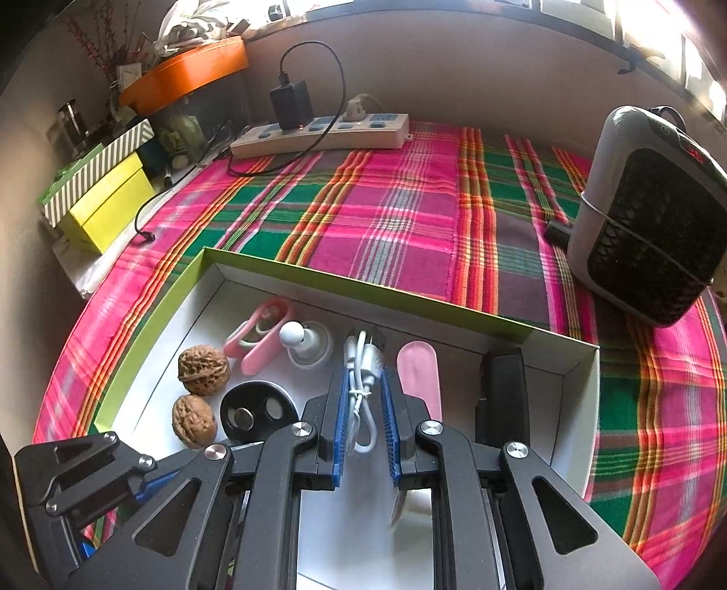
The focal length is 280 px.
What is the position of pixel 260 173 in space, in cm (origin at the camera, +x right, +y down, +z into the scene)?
(-12.4, -16.2, 30.3)

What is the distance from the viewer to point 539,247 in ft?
0.58

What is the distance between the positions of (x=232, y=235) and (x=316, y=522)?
231 millimetres

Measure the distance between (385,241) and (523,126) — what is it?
1.113ft

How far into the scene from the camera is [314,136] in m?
0.30

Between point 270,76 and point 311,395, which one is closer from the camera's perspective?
point 311,395

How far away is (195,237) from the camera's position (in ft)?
0.80

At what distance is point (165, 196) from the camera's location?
33.3cm

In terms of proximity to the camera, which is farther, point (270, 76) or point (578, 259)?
point (270, 76)

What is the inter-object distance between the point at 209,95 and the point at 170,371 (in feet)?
1.58

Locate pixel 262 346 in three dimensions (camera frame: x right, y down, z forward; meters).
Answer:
(-0.051, 0.022, 0.140)

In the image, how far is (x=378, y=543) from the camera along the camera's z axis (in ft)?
0.30

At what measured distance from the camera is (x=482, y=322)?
115 mm

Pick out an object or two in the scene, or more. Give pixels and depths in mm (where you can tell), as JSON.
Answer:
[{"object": "white knob", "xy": [306, 345], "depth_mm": 132}, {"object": "pink clip", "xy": [261, 334], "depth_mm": 147}, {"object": "coiled white USB cable", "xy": [361, 386]}, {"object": "orange tray", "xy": [186, 75]}, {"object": "grey fan heater", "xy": [649, 213]}, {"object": "black block", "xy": [502, 395], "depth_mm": 100}]

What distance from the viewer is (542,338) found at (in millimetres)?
105

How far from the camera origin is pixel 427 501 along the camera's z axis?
100 millimetres

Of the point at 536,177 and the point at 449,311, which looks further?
the point at 536,177

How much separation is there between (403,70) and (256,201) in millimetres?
312
